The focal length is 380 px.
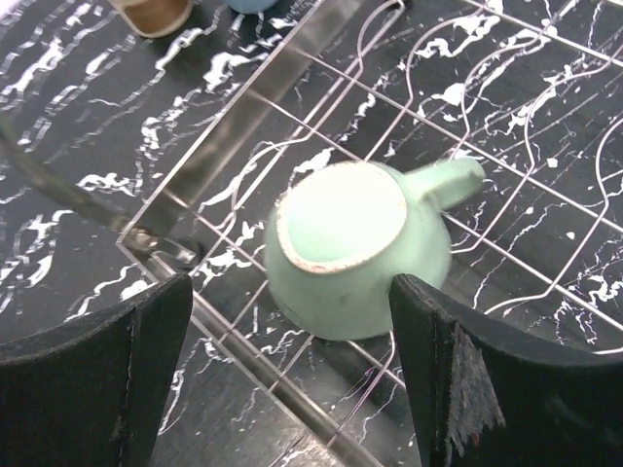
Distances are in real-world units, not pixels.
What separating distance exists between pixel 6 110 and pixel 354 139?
33.6cm

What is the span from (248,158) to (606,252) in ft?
0.79

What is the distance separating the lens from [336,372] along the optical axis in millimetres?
234

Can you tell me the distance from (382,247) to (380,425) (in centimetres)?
13.1

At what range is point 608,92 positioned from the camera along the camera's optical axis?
0.25 metres

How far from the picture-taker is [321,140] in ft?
0.92

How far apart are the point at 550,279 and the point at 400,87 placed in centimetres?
16.5

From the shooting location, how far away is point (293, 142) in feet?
0.94

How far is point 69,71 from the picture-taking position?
356mm

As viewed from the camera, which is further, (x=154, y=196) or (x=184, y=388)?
(x=154, y=196)

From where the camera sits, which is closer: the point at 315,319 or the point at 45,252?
the point at 315,319

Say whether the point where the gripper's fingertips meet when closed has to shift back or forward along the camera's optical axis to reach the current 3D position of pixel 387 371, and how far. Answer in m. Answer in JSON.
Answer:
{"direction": "forward", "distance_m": 0.079}

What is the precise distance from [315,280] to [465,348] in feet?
0.25

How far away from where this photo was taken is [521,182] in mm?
243

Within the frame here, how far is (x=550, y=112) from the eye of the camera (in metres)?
0.25

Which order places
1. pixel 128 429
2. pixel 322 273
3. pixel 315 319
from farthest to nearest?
1. pixel 315 319
2. pixel 322 273
3. pixel 128 429

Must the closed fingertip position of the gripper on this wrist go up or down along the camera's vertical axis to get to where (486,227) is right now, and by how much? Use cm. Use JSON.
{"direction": "up", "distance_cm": 2.3}

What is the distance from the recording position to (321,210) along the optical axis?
0.15m

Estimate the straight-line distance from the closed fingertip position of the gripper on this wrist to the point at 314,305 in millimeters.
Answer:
20

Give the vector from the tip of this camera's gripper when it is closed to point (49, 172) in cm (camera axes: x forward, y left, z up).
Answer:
(0.8, 10.1, 4.4)

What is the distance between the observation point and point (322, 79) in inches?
11.63

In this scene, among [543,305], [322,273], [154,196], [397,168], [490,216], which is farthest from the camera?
[154,196]

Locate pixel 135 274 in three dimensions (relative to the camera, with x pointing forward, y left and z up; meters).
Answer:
(0.283, 0.131, -0.028)

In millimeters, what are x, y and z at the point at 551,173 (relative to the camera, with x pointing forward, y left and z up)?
(240, -152, 40)

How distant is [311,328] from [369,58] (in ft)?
0.71

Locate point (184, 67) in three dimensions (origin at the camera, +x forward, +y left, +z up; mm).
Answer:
(328, 110, 146)

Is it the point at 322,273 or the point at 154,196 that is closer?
the point at 322,273
